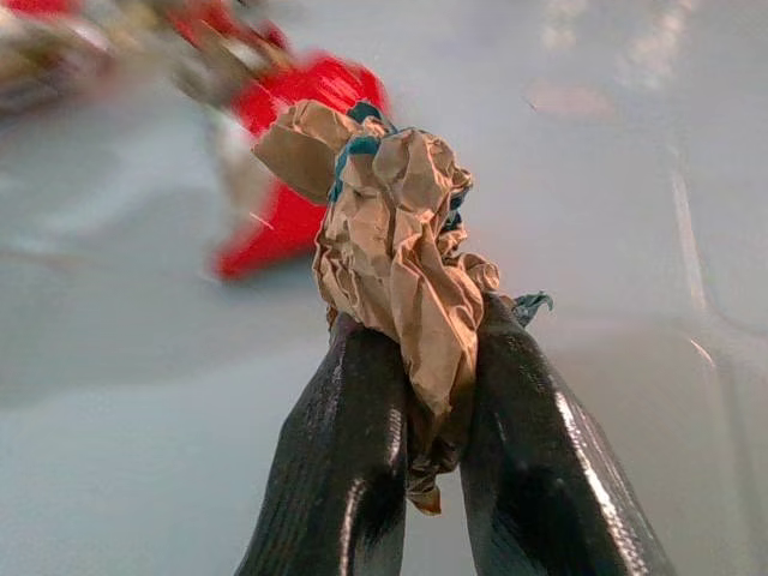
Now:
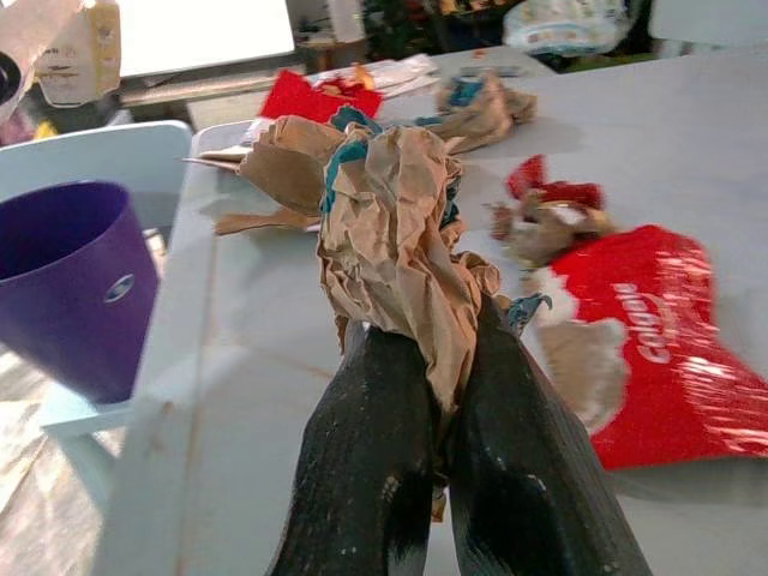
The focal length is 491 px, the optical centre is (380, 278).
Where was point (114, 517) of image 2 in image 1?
out of view
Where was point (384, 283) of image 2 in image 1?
moved
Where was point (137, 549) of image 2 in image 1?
out of view
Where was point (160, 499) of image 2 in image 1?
out of view
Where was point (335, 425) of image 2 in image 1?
on the gripper
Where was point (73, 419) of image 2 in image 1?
out of view
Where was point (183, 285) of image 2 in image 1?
out of view
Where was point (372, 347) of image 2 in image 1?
on the gripper
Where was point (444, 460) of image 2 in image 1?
on the gripper
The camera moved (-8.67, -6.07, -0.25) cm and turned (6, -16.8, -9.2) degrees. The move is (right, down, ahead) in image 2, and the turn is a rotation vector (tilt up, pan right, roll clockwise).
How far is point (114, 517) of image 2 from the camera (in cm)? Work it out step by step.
Same point in image 1: out of view, so can't triangulate
Estimated depth ~ 19.0 cm
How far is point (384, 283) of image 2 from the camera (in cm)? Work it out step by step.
Same point in image 1: it moved, so can't triangulate
Estimated depth ~ 7.5 cm
